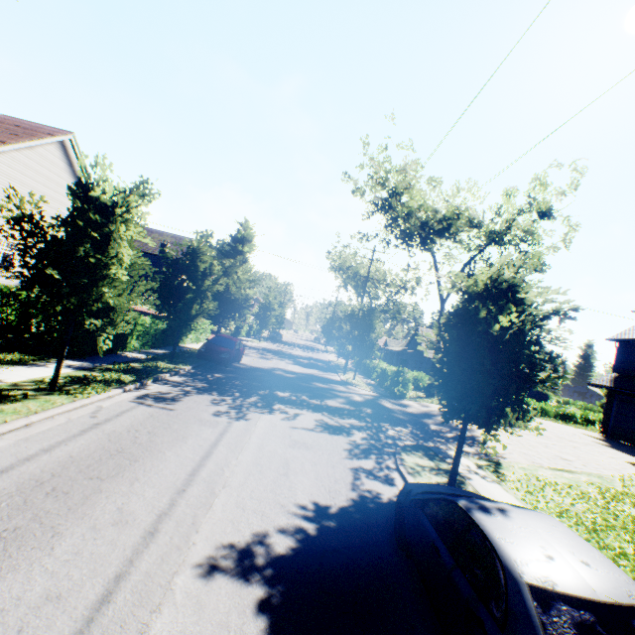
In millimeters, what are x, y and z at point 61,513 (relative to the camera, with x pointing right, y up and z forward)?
(-3632, -2775, 4496)

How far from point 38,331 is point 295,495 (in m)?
13.4

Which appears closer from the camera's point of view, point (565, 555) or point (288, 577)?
point (565, 555)

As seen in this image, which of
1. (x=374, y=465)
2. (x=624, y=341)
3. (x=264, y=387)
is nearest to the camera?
(x=374, y=465)

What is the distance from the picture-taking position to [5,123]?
21.0 meters

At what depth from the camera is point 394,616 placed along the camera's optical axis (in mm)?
4137

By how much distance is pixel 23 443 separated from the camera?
6023mm

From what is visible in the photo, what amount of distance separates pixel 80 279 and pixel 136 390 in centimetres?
447

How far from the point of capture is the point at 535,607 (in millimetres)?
2848

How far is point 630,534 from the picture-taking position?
8.24m

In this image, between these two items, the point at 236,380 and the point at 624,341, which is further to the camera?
the point at 624,341

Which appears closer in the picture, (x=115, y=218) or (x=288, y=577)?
(x=288, y=577)

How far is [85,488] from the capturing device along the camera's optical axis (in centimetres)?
514

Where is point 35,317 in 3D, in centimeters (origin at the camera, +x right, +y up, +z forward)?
(-1158, -2, 1302)

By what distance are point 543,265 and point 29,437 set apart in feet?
97.8

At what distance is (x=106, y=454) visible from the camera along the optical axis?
20.6ft

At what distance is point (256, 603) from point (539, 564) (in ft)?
10.5

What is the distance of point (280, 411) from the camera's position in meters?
12.3

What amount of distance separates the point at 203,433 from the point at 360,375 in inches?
947

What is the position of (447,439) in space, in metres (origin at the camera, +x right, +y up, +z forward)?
(5.89, -5.48, 14.33)

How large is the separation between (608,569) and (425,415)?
15.8m

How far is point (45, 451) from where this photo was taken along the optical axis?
590 cm

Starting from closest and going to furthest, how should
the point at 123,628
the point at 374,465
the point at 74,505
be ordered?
the point at 123,628 → the point at 74,505 → the point at 374,465
